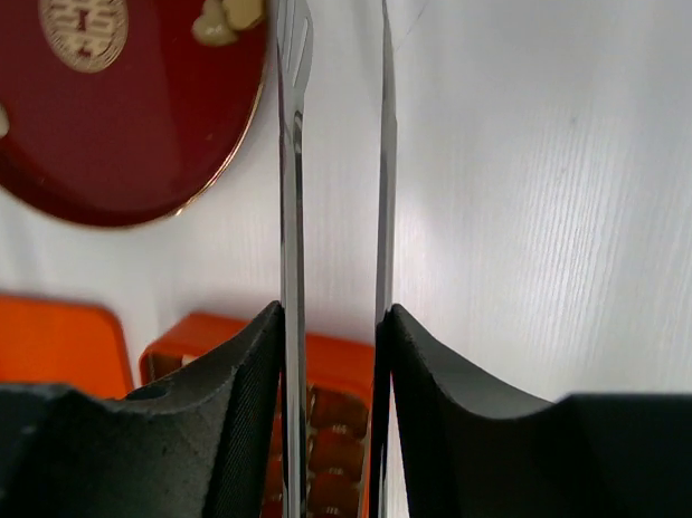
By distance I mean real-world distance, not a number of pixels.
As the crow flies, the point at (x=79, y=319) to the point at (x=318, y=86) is 30.6 cm.
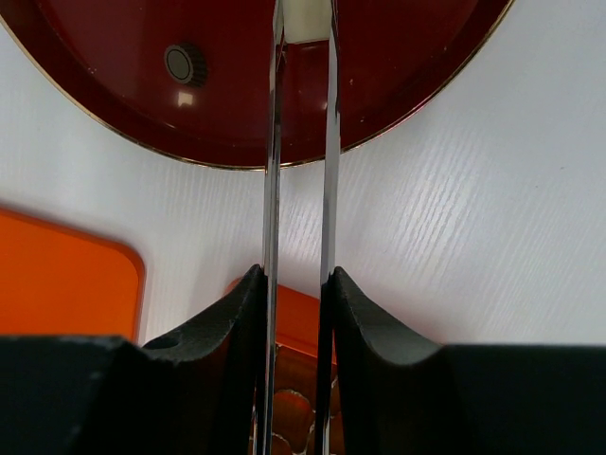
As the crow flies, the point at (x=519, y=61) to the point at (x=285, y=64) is 13.1 cm.
